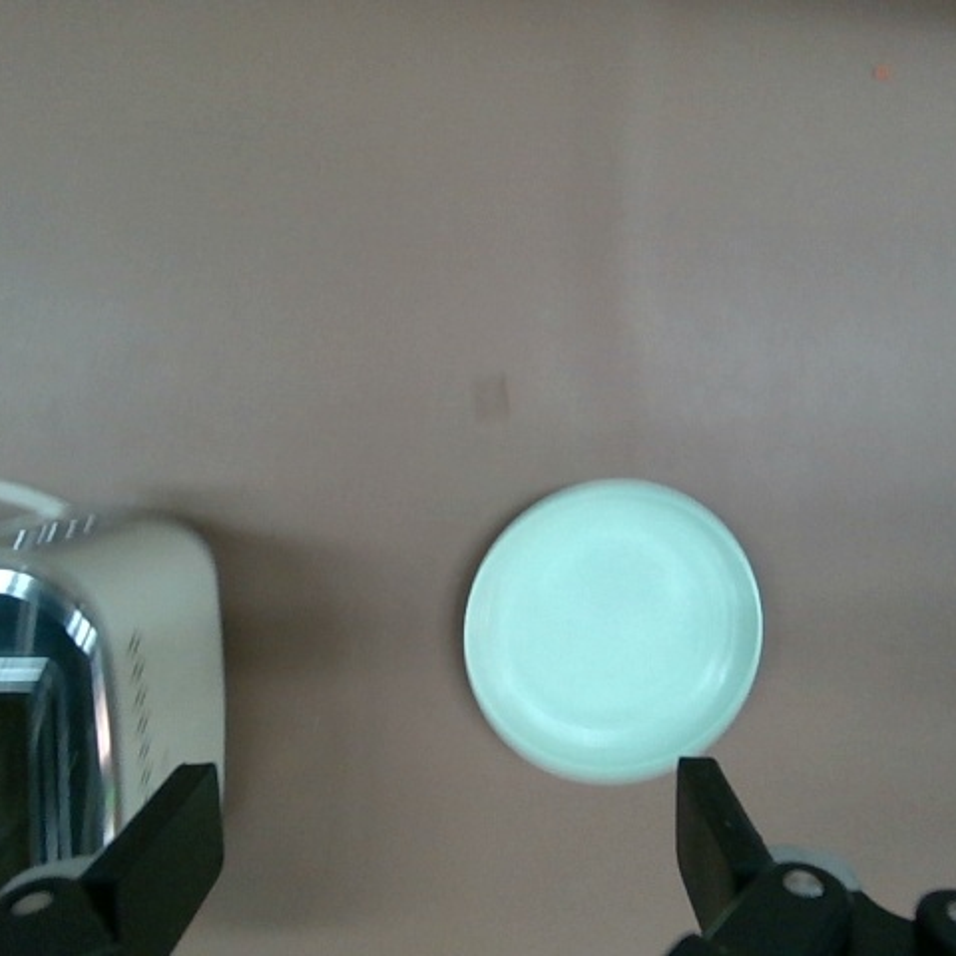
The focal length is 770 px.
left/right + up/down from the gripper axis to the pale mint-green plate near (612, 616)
right 8 cm and down 6 cm
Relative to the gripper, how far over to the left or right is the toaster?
left 19 cm
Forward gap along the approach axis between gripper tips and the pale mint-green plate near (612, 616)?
36 cm
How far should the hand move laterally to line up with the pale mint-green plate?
right 8 cm
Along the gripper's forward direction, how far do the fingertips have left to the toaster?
16 cm
